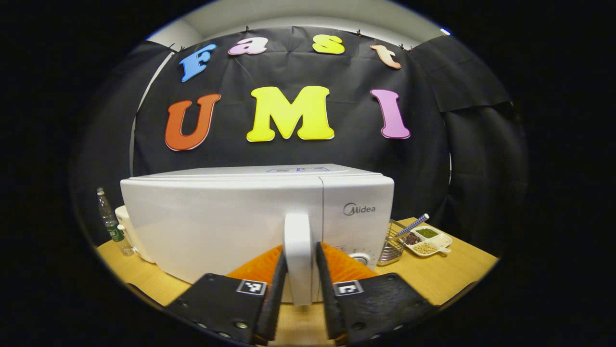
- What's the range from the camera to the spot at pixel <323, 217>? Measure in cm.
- Close to 13.2 cm.
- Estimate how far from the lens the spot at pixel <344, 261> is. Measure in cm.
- The camera is 10.0 cm from the spot at pixel <344, 261>.
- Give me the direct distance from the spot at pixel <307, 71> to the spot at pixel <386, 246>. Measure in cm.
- 76.1 cm or so.
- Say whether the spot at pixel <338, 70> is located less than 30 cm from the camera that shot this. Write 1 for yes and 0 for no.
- 0
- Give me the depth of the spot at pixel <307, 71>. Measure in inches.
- Estimated at 20.8 in.
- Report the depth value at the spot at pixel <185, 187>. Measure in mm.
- The spot at pixel <185, 187> sits about 122 mm away.
